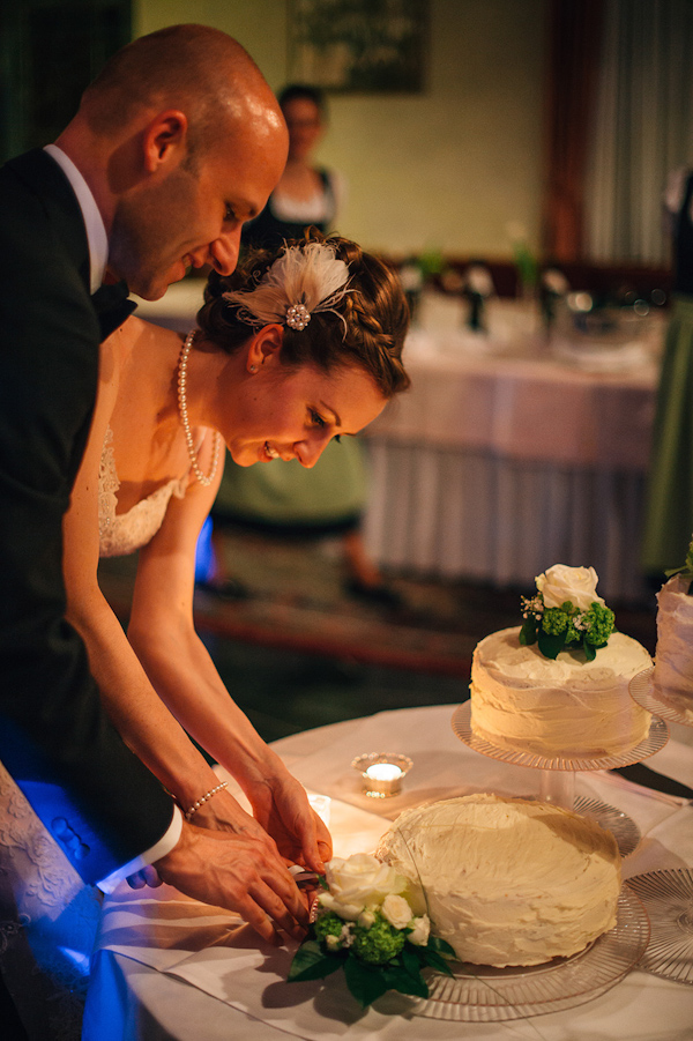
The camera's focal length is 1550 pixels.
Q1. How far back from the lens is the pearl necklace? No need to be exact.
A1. 190 centimetres

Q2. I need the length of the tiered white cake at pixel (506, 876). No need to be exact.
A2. 24 centimetres

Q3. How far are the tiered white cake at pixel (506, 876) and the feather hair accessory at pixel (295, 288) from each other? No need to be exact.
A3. 68 centimetres

